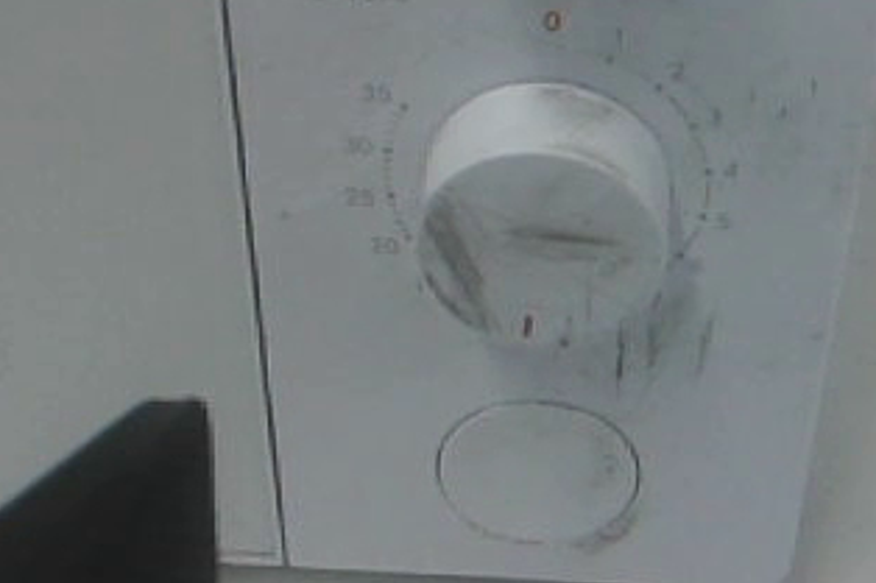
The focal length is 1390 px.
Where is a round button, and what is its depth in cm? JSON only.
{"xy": [537, 472], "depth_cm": 24.6}
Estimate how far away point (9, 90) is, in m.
0.21
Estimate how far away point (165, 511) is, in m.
0.10
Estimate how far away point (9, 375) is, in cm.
24.0
